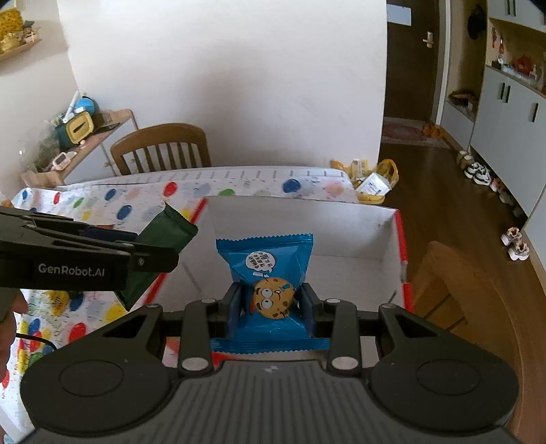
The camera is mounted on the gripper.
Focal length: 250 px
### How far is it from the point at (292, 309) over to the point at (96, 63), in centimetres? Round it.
About 154 centimetres

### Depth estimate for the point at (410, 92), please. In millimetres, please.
About 2176 millimetres

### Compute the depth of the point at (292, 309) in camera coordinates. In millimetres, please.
About 124 millimetres

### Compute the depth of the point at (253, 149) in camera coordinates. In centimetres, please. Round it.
About 127 centimetres

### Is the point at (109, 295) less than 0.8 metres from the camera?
Yes

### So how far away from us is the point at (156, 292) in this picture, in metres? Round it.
About 0.26 metres

